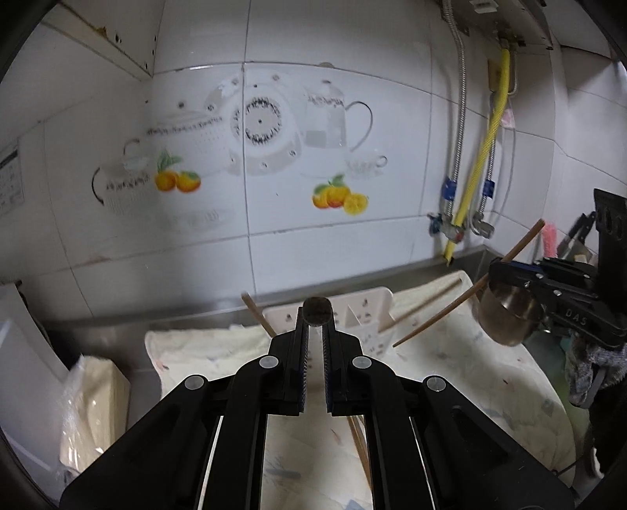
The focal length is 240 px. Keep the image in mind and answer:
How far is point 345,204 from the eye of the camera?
38.7cm

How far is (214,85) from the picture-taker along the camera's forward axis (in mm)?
235

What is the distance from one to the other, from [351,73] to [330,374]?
37.8cm

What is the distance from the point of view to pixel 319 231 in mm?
393

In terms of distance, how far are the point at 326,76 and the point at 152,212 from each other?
312 mm

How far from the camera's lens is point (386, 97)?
0.321 m

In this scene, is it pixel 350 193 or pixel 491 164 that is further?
pixel 491 164

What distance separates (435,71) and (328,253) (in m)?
0.415

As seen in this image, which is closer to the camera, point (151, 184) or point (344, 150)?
point (151, 184)

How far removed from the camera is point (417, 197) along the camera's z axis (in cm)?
43.7

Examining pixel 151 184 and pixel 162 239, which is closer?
pixel 151 184

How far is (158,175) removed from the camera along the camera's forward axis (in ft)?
0.852

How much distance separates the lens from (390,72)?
0.302 m

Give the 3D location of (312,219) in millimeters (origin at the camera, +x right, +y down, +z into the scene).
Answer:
(-5, -54, 378)

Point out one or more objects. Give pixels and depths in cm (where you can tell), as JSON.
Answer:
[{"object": "holder", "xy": [365, 310], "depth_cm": 38.1}, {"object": "brown chopstick", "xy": [318, 310]}, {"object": "plastic-wrapped pack", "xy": [94, 396]}]

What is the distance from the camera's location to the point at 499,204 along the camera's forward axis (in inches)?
21.28

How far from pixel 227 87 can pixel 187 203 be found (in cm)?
16.6

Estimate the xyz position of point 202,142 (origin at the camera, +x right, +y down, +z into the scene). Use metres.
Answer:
(-0.148, -0.145, 0.265)
